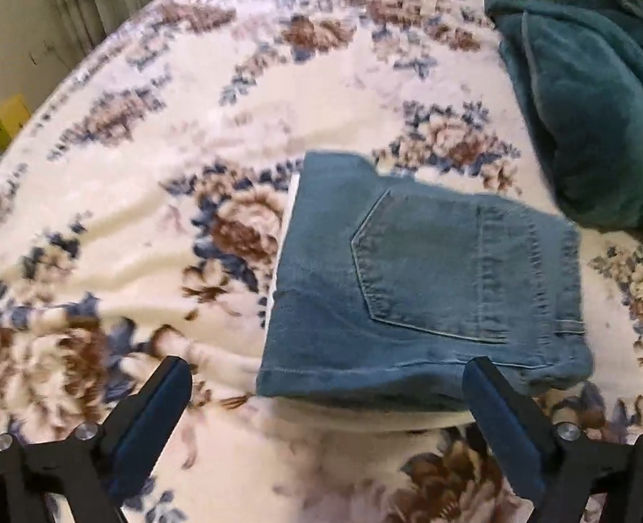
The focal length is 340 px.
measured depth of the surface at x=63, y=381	0.273 meters
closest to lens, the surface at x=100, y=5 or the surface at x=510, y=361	The surface at x=510, y=361
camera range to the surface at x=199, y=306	0.321 meters
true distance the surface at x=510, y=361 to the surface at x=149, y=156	0.489 meters
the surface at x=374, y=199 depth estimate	0.303 meters
